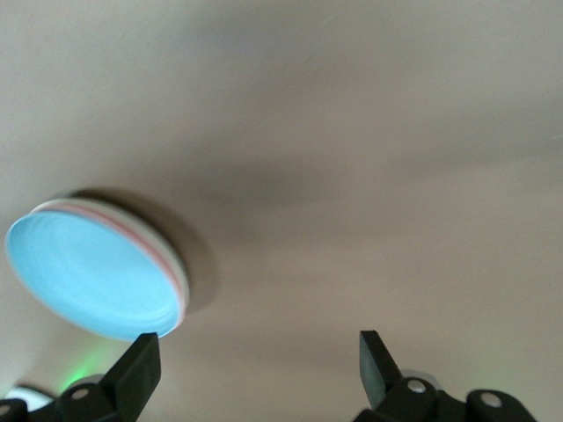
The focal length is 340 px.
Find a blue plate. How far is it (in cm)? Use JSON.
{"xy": [79, 265], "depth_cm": 41.0}
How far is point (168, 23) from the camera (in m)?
0.24
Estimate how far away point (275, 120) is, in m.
0.27
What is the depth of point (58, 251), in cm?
40.0
